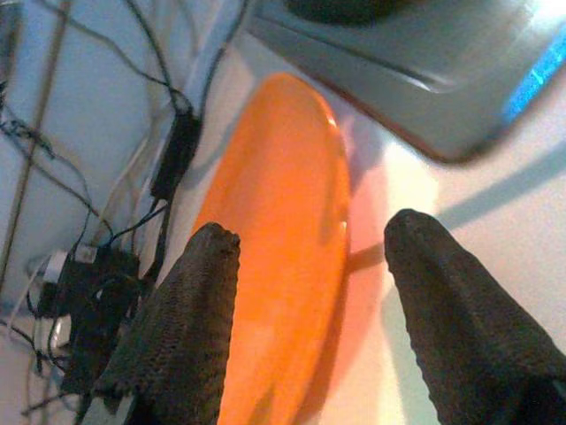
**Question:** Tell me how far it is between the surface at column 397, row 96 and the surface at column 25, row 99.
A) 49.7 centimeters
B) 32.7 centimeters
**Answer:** A

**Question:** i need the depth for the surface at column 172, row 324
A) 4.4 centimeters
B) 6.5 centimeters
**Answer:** B

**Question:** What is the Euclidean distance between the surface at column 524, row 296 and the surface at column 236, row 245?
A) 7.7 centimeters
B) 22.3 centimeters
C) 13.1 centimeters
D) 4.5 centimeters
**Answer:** A

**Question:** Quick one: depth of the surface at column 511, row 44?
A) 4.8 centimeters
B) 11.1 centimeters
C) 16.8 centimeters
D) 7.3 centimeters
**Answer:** B

